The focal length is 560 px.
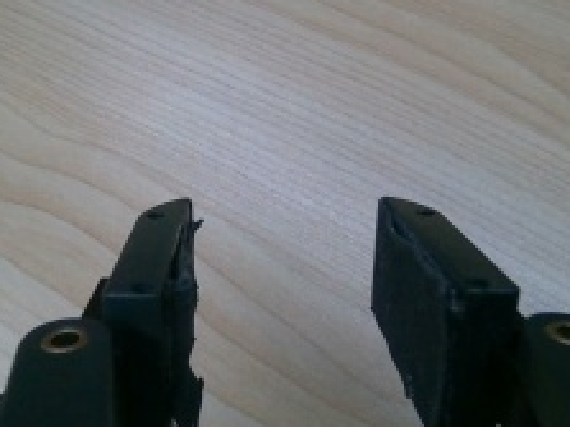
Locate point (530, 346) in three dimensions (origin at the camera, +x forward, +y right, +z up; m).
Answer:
(0.071, 0.030, -0.016)

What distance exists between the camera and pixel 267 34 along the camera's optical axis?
0.633 ft

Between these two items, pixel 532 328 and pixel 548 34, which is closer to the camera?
pixel 532 328

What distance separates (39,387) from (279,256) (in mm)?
104

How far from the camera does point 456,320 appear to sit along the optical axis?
74 mm

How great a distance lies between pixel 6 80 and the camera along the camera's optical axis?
0.629 feet

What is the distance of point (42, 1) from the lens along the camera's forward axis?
0.207 m

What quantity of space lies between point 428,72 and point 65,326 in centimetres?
14.8

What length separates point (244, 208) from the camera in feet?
0.543

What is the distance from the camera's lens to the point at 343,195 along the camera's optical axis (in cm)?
16.6

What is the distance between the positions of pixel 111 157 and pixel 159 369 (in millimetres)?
119

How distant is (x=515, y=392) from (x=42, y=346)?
5.9cm

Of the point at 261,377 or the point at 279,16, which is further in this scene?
the point at 279,16

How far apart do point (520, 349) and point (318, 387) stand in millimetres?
79

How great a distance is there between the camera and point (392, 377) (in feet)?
0.471

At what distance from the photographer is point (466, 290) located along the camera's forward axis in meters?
0.072

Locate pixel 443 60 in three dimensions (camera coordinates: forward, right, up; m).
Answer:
(0.184, 0.051, 0.050)

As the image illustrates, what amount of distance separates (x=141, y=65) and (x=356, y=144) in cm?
8.0

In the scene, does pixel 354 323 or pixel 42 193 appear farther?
pixel 42 193

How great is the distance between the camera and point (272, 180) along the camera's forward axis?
16.9cm

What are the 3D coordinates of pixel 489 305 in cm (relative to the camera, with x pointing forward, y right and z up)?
(7.3, 2.6, -1.2)

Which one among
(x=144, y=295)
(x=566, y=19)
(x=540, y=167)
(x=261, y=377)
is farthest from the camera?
(x=566, y=19)

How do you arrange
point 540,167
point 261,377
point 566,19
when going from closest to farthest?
1. point 261,377
2. point 540,167
3. point 566,19
